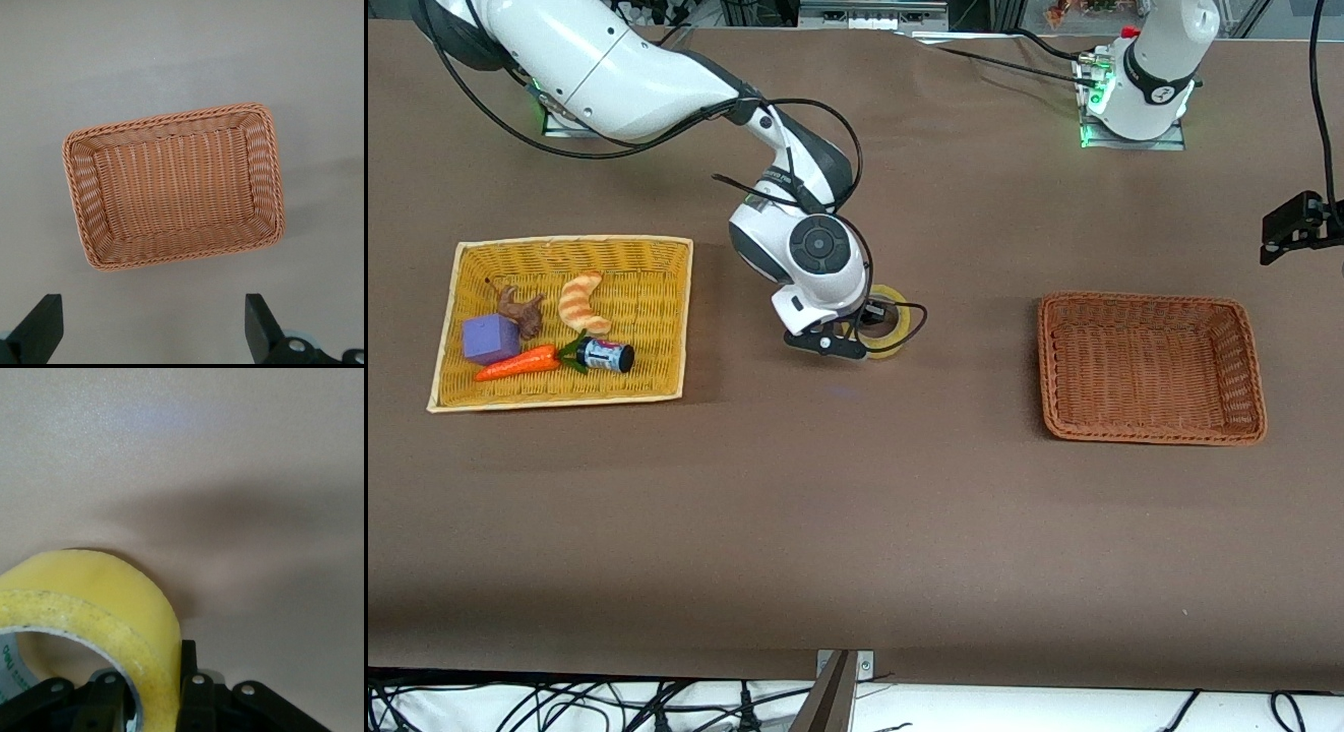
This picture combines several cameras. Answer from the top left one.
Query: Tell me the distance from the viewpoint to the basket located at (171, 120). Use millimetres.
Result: 483
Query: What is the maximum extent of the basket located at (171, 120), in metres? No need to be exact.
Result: 0.34
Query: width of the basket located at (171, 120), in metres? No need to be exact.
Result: 0.24
